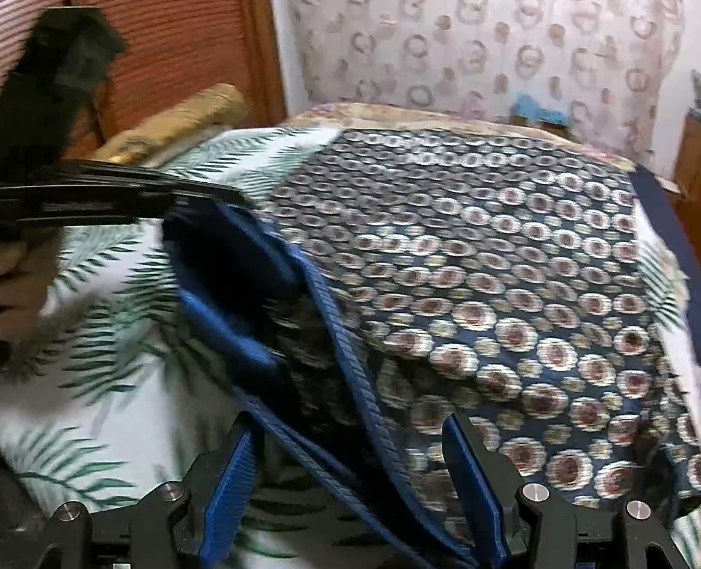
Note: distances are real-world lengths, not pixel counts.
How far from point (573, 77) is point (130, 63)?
193.8 centimetres

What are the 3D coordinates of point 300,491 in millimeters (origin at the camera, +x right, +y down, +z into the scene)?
(-20, 79, 129)

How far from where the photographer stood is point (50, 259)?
130 millimetres

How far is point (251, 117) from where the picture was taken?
51.50 inches

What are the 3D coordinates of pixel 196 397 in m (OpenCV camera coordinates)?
(-0.076, 0.054, 0.169)

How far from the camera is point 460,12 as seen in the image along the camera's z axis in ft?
5.049

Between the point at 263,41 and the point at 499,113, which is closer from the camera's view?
the point at 263,41

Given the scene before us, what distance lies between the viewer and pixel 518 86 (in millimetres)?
1674

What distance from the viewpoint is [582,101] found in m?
1.533

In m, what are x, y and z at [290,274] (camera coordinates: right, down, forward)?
(-0.021, -0.004, 0.134)

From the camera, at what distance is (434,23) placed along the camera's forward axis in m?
1.632

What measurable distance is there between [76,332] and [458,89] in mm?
2115

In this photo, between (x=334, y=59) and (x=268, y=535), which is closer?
(x=268, y=535)

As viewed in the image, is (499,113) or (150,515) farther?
(499,113)

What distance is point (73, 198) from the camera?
0.405 ft

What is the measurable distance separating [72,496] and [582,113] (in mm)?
2230

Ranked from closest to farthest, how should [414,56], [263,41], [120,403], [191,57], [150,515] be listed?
[150,515]
[120,403]
[191,57]
[263,41]
[414,56]

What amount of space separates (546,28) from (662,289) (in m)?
1.973

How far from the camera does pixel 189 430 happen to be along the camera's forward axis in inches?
6.10

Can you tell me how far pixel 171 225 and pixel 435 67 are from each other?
6.877ft

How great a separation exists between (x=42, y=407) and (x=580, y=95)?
7.281 feet

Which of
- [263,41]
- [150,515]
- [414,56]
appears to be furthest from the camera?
[414,56]

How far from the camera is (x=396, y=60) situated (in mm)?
1852
